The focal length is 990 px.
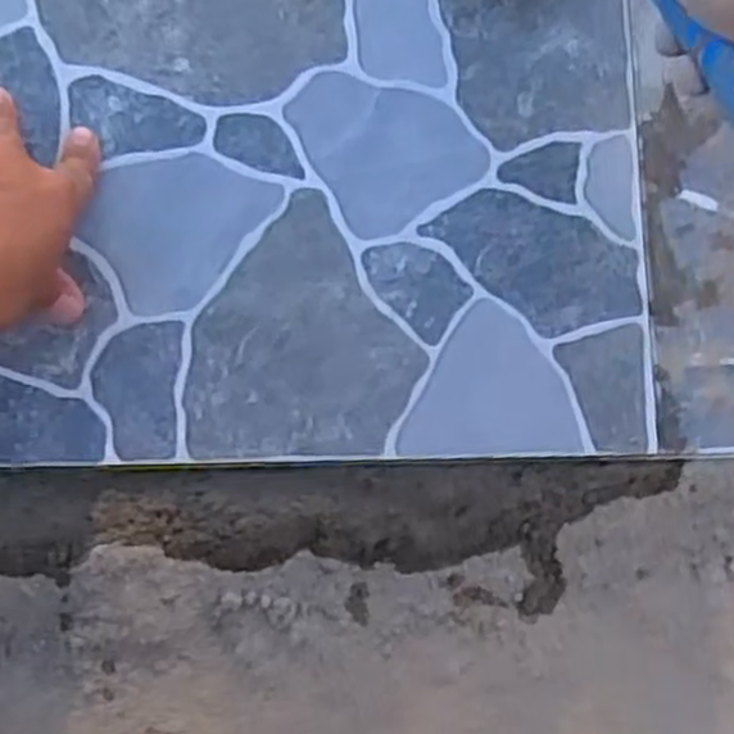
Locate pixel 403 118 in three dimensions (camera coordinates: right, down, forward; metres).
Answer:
(0.020, -0.134, 0.548)

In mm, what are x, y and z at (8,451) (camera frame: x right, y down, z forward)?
(-177, 42, 482)

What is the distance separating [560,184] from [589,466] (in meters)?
0.16

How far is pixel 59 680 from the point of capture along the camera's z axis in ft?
1.62

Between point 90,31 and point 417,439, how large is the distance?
0.901ft

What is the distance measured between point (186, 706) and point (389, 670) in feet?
0.36

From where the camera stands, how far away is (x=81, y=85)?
521 mm

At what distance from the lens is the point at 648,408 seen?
1.782ft

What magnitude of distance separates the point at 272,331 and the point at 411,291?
0.08m

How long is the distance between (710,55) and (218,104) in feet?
0.82

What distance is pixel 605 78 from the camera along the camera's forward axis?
57.1 centimetres

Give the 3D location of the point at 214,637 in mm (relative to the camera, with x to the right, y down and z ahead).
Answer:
(-79, 141, 505)

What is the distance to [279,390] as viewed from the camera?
0.51 m

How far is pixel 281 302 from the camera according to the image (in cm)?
51.9

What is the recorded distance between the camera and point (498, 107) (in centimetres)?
55.7

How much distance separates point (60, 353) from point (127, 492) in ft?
0.26

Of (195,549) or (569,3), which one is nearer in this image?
(195,549)

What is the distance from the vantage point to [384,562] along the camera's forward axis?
1.724 ft

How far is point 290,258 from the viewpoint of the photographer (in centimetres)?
52.4

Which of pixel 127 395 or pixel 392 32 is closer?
pixel 127 395
